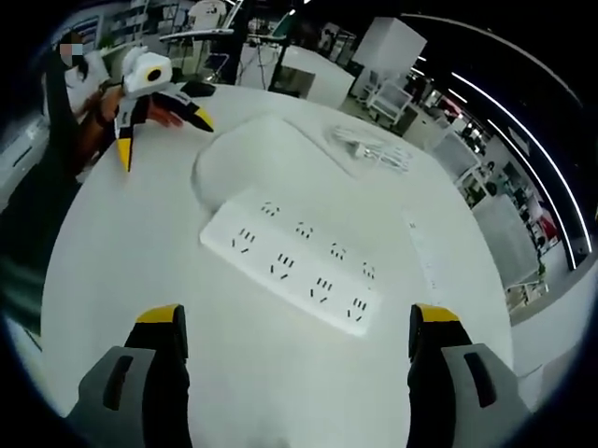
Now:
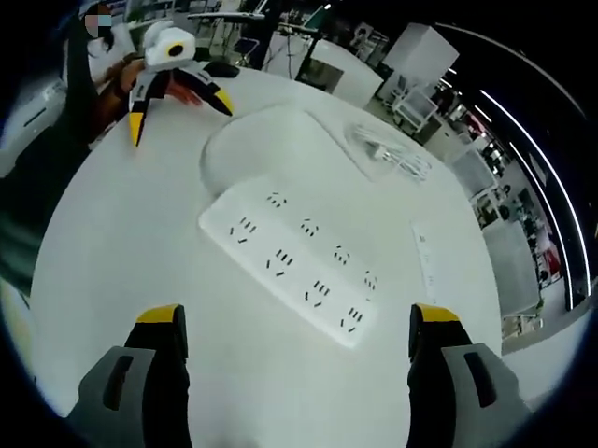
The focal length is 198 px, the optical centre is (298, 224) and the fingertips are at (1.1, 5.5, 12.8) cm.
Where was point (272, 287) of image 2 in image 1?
[277, 289]
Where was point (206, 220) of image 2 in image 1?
[207, 236]
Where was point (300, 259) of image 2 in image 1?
[300, 260]
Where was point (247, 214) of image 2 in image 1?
[245, 225]
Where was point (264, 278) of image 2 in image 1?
[270, 282]
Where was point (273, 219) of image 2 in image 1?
[269, 227]
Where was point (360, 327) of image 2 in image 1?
[366, 315]
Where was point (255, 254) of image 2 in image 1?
[258, 261]
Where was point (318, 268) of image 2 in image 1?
[318, 266]
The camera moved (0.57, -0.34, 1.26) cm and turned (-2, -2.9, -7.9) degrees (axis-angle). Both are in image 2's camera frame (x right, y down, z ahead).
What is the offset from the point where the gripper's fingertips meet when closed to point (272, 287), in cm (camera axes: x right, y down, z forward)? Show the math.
In image 1: (277, 289)
Lens distortion: small
Corrected for the turn = (277, 289) rotated by (2, 2.9, 7.9) degrees = (279, 278)
Parallax in y = 278 - 287 = -9 px, too small to triangulate
Estimated depth ~ 17.7 cm
Right of the camera ~ -2.4 cm
Down from the camera ~ 5.9 cm
Offset = (right, down, depth) - fingertips = (-2.4, 5.9, 17.7) - (1.1, 5.5, 12.8) = (-3.5, 0.4, 4.9) cm
Between the fingers? no
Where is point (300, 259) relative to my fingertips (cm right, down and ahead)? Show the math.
In image 1: (300, 260)
Lens distortion: small
Corrected for the turn = (300, 260) rotated by (2, 2.9, 7.9) degrees = (305, 254)
Parallax in x = 305 - 300 = 5 px, too small to triangulate
Estimated depth ~ 18.7 cm
Right of the camera = (x - centre x) * depth / focal length = (300 - 298) * 18.7 / 198 = 0.2 cm
Down from the camera = (y - centre y) * depth / focal length = (259 - 224) * 18.7 / 198 = 3.3 cm
Offset = (right, down, depth) - fingertips = (0.2, 3.3, 18.7) - (1.1, 5.5, 12.8) = (-0.9, -2.2, 5.9) cm
Between the fingers? no
